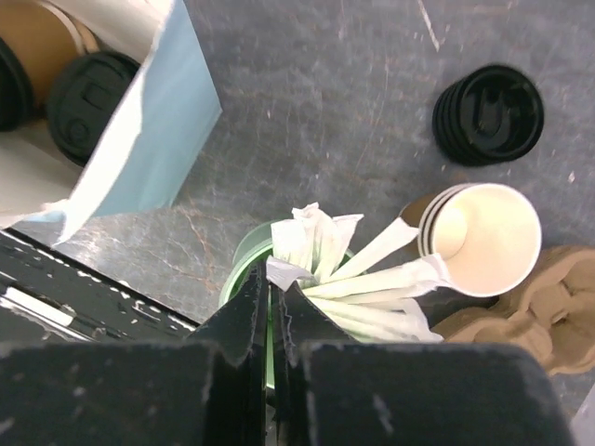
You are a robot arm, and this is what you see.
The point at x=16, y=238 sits 38.8cm from the camera.
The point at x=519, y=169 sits 44.2cm from the camera.
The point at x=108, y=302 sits 40.3cm from the camera.
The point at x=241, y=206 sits 41.2cm from the camera.
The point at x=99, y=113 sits 27.7cm from the camera.
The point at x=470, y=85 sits 37.2cm from the camera.
